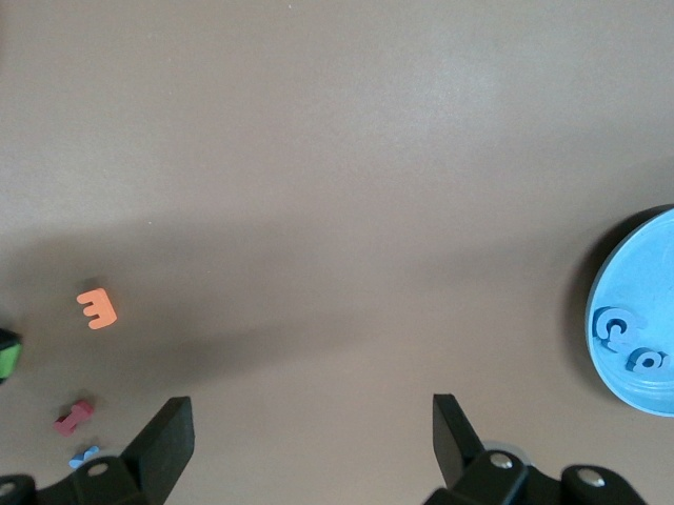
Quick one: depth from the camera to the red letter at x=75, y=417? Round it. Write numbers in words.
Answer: fourteen inches
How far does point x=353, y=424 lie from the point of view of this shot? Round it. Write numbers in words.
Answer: fifteen inches
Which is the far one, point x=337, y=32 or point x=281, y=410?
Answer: point x=281, y=410
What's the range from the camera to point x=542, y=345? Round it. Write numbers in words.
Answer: fourteen inches
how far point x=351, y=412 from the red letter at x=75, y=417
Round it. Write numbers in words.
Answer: nine inches
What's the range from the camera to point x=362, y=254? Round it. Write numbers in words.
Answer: thirteen inches
